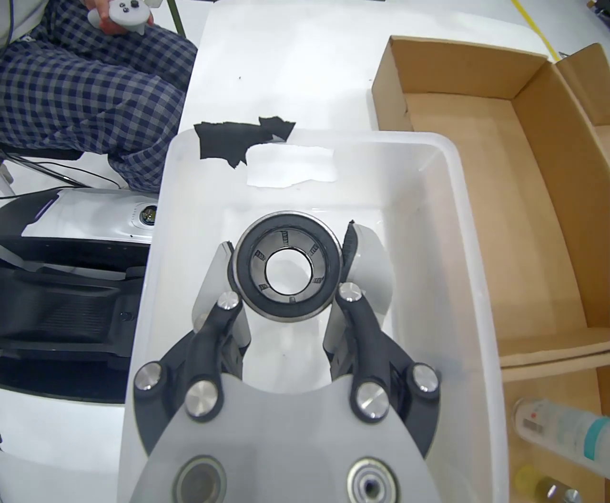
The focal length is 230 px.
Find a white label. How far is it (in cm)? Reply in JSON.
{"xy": [290, 164], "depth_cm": 17.8}
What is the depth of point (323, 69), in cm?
30.4
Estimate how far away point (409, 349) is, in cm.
18.7
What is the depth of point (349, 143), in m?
0.16
